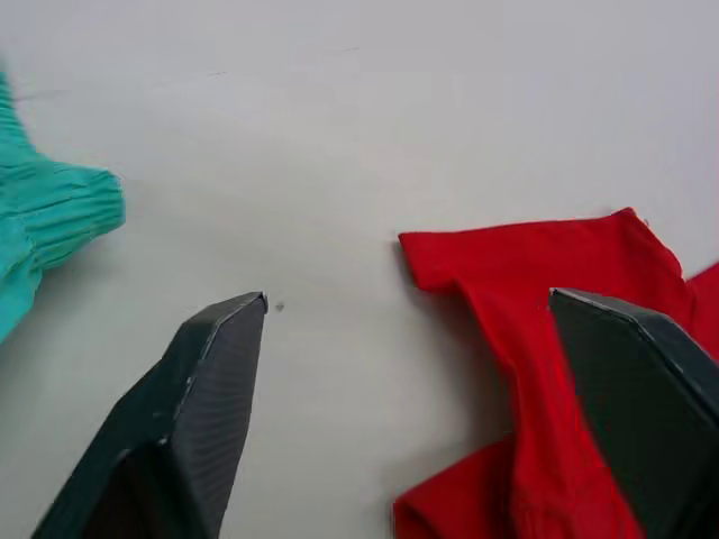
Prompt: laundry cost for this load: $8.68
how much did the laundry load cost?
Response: the laundry load cost $8.68.

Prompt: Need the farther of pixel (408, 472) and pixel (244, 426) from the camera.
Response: pixel (408, 472)

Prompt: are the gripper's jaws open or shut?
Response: open

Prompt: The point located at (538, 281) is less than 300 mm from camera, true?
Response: yes

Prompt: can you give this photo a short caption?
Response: gripper over fabric on a white surface

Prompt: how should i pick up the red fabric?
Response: pinch a raised fold gently and lift slowly so it doesn't slip or snag.

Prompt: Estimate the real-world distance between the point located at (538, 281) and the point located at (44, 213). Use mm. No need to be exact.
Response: 171 mm

